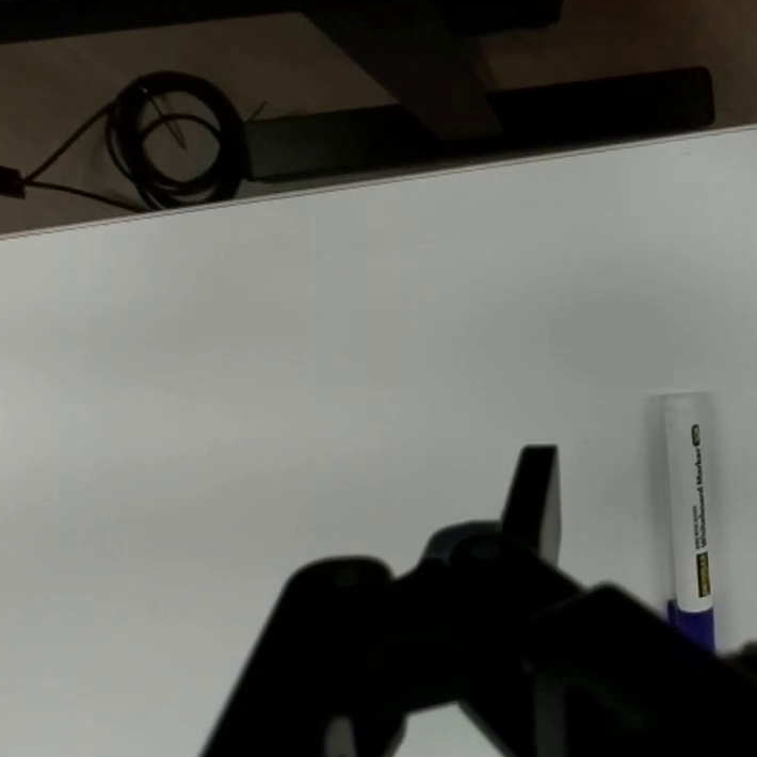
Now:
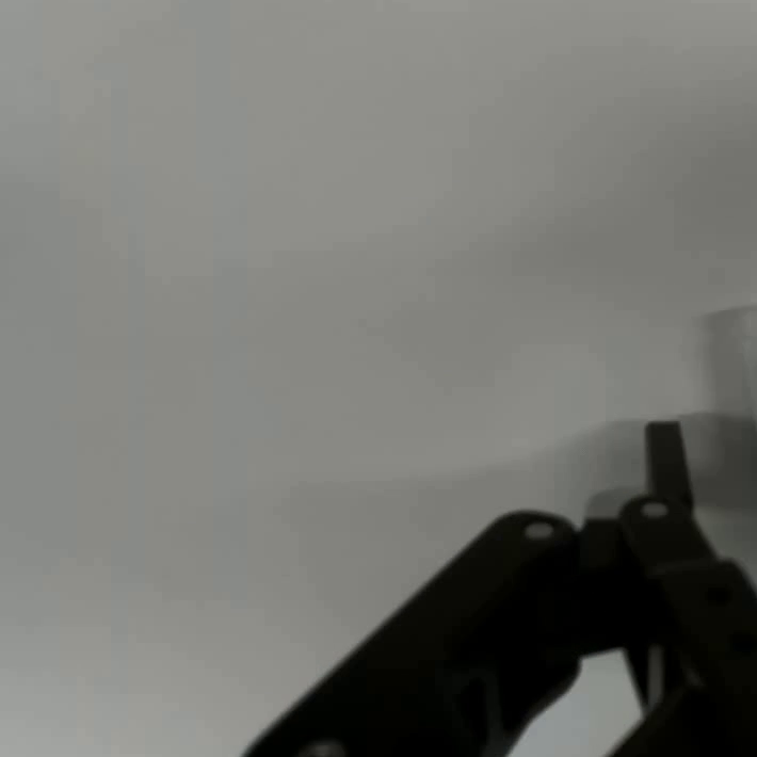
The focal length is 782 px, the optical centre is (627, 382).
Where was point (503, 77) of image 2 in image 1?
[543, 278]
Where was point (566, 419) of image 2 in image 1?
[563, 448]
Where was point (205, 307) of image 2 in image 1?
[376, 382]
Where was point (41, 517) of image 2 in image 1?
[265, 493]
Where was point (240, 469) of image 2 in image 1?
[383, 469]
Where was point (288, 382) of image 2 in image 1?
[416, 423]
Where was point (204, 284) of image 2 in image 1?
[377, 370]
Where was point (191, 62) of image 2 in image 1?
[387, 261]
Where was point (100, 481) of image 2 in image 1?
[303, 474]
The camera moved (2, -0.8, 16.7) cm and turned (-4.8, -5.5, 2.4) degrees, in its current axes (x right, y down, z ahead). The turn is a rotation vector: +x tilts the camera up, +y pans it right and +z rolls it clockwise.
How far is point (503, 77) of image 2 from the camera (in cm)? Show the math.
Match in image 1: (543, 278)
Lens distortion: small
Without the rotation = (543, 278) rotated by (4.8, 5.5, -2.4) degrees = (612, 213)
Shift in y = 213 - 77 = 136 px
Pixels from centre = 213 - 382 = -169 px
Depth = (focal length × move down - pixels from centre × move ahead) / shift = (782 × (-0.8) - (-169) × 16.7) / 136 = (-625.6 - (-2822.3)) / 136 = 2196.7 / 136 = 16.2 cm
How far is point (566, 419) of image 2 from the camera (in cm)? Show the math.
Match in image 1: (563, 448)
Lens distortion: small
Without the rotation = (563, 448) rotated by (4.8, 5.5, -2.4) degrees = (640, 383)
Shift in x = 640 - 566 = 74 px
Pixels from centre = 640 - 627 = 13 px
Depth = (focal length × move right - pixels from centre × move ahead) / shift = (782 × 2 - 13 × 16.7) / 74 = (1564 - 217.1) / 74 = 1346.9 / 74 = 18.2 cm
